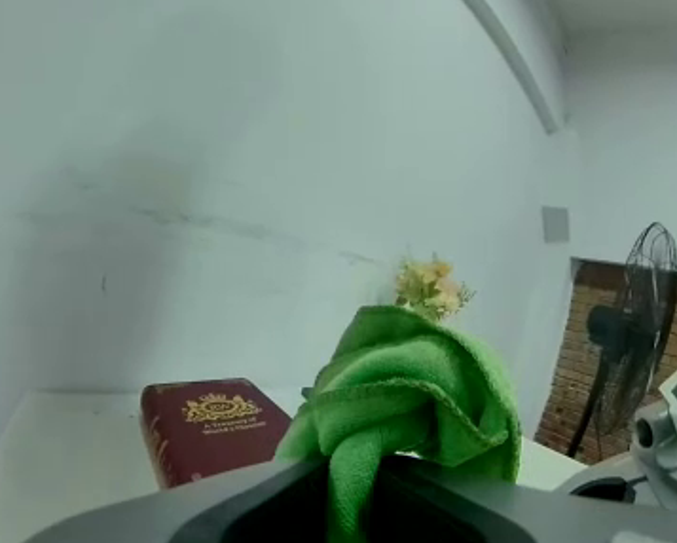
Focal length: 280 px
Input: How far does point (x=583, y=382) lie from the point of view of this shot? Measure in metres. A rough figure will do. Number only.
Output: 1.29
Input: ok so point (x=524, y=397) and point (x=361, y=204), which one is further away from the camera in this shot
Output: point (x=524, y=397)
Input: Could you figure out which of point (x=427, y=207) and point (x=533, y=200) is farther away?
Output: point (x=533, y=200)
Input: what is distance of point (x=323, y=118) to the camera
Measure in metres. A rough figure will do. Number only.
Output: 0.54
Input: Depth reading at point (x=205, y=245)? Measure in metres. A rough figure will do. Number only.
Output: 0.43
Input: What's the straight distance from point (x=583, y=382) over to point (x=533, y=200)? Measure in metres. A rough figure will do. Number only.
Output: 1.09
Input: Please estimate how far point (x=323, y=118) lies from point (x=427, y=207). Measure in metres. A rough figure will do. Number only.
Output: 0.36
